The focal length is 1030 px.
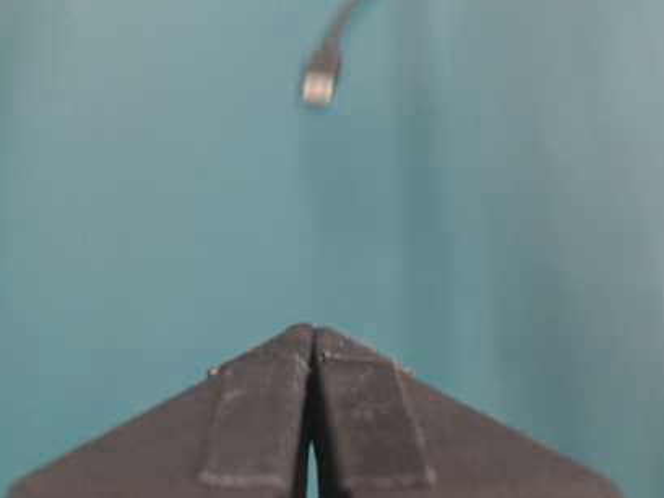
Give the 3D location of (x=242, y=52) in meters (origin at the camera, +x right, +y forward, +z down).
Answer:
(-0.040, 0.469, -0.089)

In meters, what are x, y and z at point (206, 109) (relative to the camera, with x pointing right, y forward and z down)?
(-0.054, 0.450, -0.061)

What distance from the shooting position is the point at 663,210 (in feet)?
1.392

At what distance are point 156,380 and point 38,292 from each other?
0.061 meters

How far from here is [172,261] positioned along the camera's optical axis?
1.323ft

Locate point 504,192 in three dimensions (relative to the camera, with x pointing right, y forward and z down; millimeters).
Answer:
(70, 427, -23)

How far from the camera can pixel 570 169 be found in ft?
1.425

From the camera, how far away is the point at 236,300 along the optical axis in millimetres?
395

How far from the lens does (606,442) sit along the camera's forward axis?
14.43 inches

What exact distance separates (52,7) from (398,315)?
0.739 feet

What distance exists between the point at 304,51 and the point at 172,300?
0.465ft

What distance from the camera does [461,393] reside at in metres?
0.376

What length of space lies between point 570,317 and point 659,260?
0.153ft

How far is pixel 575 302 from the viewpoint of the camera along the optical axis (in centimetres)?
39.8

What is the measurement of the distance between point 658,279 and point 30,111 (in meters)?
0.270

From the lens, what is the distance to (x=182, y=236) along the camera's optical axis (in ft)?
1.348

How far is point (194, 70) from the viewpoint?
46.2 centimetres

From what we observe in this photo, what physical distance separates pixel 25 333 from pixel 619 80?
10.87 inches
